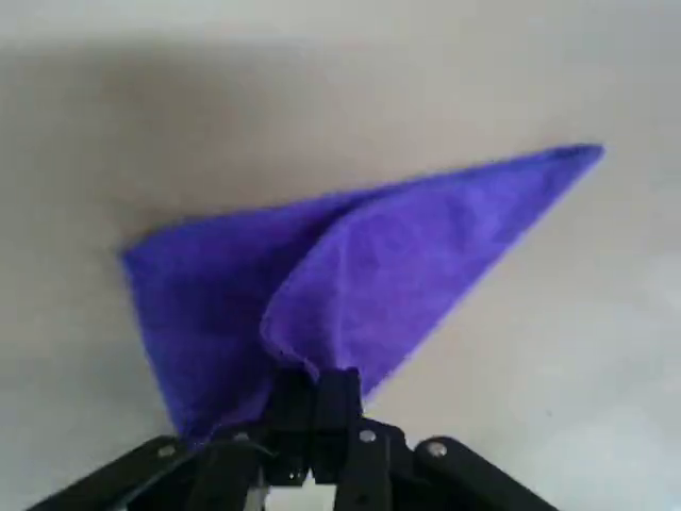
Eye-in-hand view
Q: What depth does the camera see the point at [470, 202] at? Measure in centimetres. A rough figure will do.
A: 25
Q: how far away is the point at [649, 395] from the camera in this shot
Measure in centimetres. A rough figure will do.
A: 48
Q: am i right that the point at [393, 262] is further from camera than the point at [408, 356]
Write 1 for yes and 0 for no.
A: 0
